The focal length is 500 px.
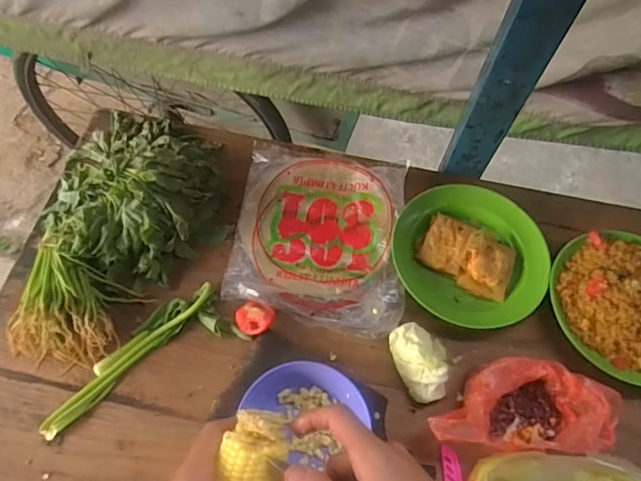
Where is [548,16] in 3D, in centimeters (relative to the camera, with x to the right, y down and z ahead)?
(24.4, -23.9, 53.6)

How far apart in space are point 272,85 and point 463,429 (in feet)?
2.769

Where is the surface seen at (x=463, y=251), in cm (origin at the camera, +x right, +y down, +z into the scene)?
(20.4, 1.6, 71.8)

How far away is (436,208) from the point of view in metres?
0.757

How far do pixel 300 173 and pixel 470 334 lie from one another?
0.343 metres

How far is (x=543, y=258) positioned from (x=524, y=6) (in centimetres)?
35.2

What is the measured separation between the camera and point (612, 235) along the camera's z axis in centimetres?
76.1

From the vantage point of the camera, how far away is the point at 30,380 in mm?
619

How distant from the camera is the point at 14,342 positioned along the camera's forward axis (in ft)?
2.055

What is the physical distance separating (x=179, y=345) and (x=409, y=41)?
2.382 ft

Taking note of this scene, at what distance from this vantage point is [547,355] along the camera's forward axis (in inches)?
26.87

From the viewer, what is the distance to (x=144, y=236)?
0.660 metres

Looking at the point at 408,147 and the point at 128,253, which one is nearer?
the point at 128,253

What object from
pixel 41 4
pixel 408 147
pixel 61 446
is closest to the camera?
pixel 61 446

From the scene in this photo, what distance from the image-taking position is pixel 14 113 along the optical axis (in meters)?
2.012

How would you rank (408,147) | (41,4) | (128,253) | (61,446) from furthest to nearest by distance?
(408,147)
(41,4)
(128,253)
(61,446)

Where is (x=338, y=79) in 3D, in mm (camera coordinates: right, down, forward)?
(40, -346, 1083)

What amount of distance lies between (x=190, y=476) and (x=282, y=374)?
257 millimetres

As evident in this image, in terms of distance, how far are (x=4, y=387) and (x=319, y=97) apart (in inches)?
32.04

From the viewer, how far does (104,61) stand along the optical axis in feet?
3.771

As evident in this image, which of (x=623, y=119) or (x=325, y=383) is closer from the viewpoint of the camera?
(x=325, y=383)

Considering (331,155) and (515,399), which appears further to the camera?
(331,155)

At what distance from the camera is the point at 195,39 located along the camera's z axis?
42.43 inches
